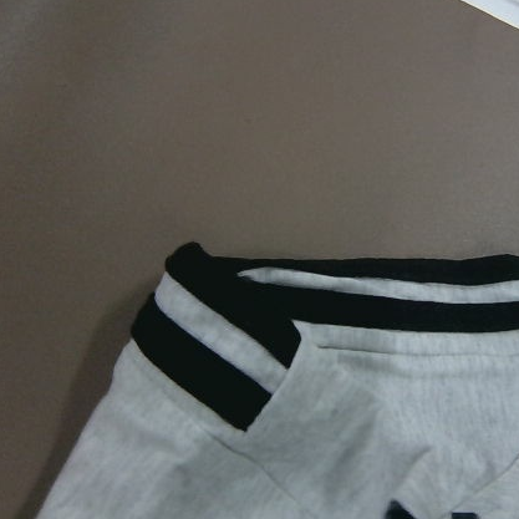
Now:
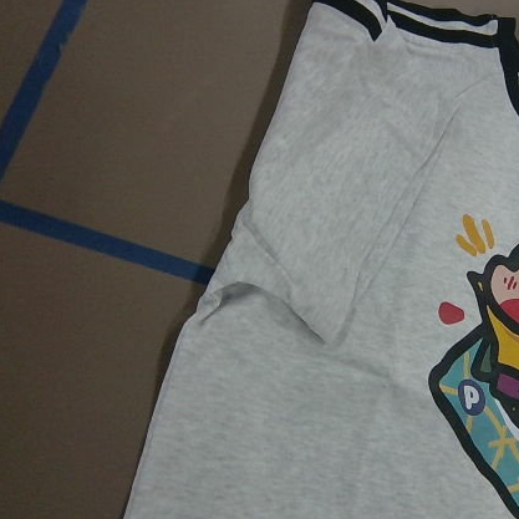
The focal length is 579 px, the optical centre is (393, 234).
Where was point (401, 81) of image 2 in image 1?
[366, 465]
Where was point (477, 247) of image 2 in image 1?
out of view
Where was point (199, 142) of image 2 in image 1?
out of view
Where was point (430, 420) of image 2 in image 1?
out of view
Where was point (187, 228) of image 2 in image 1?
out of view
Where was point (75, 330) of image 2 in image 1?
out of view
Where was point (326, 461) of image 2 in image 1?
out of view
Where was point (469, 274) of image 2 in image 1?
out of view
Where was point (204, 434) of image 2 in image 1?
out of view
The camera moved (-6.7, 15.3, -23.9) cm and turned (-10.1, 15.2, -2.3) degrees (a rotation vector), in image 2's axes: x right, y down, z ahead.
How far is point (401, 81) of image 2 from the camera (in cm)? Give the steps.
Same point in image 1: (366, 465)
Lens distortion: small
Corrected for the turn = (366, 465) rotated by (10.1, -15.2, 2.3) degrees = (204, 357)
Disparity in y = 357 - 81 = 276 px
Pixels from centre = 357 - 234 = 123 px
Depth = (focal length * move down - pixels from centre * move ahead) / disparity = (579 * 15.3 - 123 * (-23.9)) / 276 = (8858.7 - (-2939.7)) / 276 = 11798.4 / 276 = 42.7 cm
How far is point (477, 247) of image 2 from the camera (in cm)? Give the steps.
Same point in image 1: out of view, so can't triangulate
Depth: about 44.1 cm
